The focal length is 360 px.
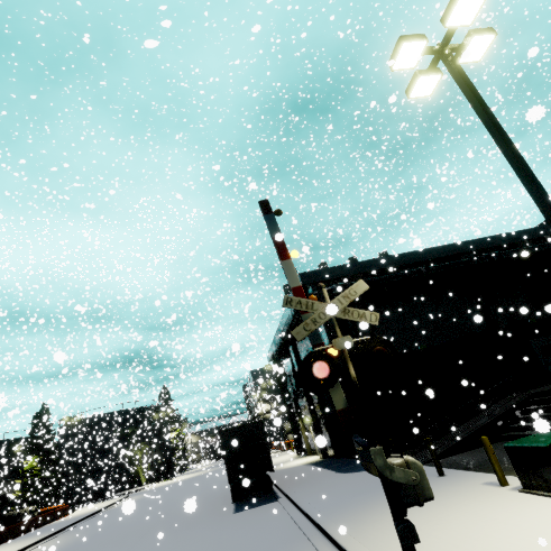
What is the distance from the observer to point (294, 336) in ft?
22.9

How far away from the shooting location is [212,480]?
35739 millimetres

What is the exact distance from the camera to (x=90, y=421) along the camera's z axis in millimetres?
56889

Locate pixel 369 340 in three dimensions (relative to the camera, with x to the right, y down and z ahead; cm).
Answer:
(180, 129, 703)

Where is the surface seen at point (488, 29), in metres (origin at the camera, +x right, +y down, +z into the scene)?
(4.92, -5.68, 8.72)

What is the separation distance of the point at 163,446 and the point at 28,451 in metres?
20.7

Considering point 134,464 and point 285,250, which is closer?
point 285,250

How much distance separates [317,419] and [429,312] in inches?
478

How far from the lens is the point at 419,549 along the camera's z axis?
268 inches

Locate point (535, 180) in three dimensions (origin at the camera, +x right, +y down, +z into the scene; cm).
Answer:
(496, -180, 716)

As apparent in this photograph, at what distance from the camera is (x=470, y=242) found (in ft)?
77.0

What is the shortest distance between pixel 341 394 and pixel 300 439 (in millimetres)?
32805

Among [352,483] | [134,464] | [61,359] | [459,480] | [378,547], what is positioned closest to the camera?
[61,359]

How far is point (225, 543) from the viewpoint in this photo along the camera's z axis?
11571 millimetres

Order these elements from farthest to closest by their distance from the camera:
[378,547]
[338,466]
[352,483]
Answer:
[338,466] → [352,483] → [378,547]

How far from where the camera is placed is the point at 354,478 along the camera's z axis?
1572 centimetres

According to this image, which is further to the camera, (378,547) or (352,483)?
(352,483)

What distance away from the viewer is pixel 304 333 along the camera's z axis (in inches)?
276

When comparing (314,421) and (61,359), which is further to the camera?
(314,421)

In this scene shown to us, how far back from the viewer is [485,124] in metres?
7.90

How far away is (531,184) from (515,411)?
1365 centimetres

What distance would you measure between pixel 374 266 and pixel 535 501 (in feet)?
49.5

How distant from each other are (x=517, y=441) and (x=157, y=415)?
64.5m
